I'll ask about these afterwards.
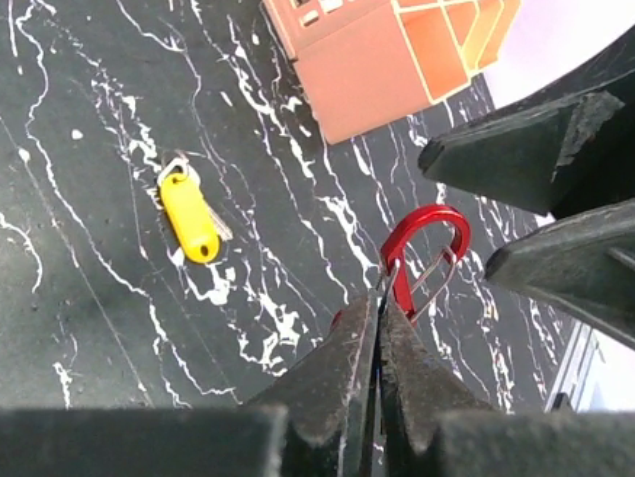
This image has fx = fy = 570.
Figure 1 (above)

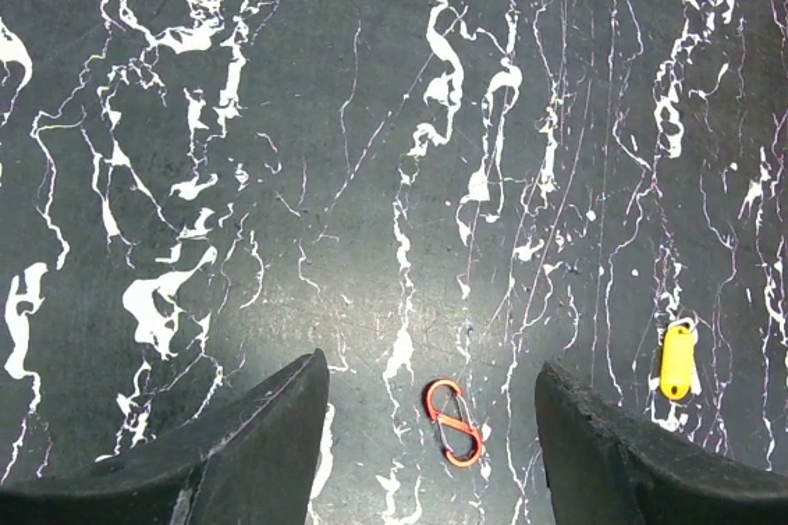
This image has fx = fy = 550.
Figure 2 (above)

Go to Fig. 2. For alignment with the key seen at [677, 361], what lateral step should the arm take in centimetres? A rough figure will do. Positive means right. 16
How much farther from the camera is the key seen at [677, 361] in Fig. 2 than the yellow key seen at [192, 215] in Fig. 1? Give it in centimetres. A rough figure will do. 6
